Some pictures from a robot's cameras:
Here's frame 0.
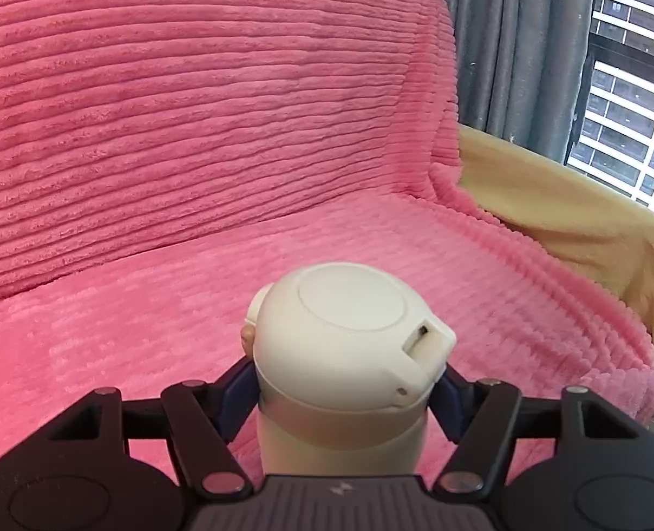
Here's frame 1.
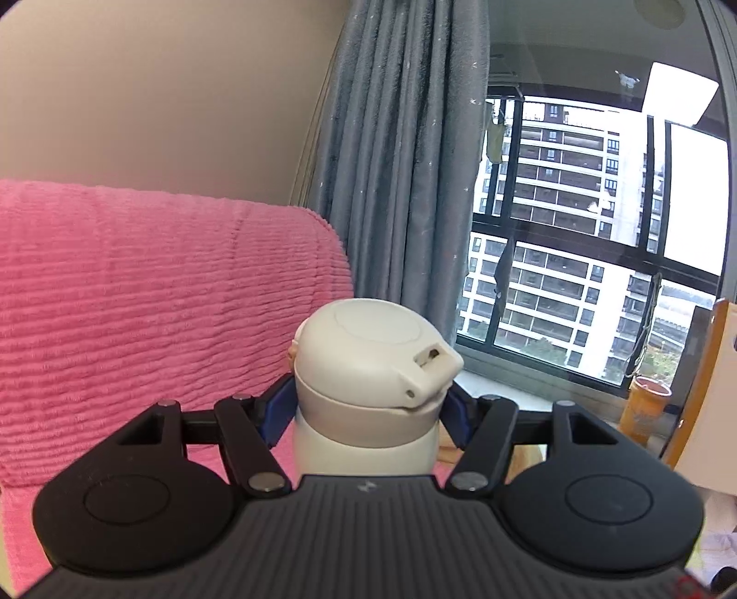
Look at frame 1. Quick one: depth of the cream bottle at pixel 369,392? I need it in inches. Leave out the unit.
4.3
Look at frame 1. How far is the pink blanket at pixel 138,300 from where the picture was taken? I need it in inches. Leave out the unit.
17.1
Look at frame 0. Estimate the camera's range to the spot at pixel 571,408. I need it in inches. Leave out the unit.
3.2
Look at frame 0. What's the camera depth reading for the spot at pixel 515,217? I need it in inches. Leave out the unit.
26.2
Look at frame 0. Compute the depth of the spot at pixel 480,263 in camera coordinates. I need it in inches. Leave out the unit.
22.3
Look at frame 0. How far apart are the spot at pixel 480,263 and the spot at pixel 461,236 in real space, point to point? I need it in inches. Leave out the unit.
3.2
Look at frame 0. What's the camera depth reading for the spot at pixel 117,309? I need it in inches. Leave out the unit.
14.9
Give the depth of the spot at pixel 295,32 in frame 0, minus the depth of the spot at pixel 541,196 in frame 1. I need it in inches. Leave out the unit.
-64.8
